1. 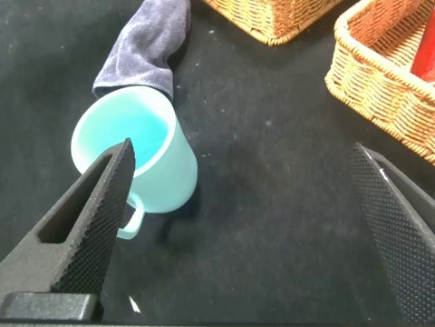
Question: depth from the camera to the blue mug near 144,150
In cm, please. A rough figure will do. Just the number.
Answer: 27

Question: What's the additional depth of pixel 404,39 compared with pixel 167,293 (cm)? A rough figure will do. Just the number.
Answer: 6

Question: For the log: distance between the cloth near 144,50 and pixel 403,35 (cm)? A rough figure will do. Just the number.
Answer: 28

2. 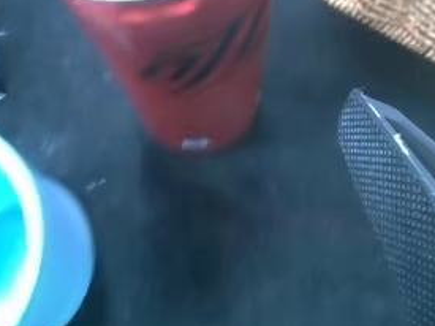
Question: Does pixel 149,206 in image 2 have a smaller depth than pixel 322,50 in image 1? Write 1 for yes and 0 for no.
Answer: 1

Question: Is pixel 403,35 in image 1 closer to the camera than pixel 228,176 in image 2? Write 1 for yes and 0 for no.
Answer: 0

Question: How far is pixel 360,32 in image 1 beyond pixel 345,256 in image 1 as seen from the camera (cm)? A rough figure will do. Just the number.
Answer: 5

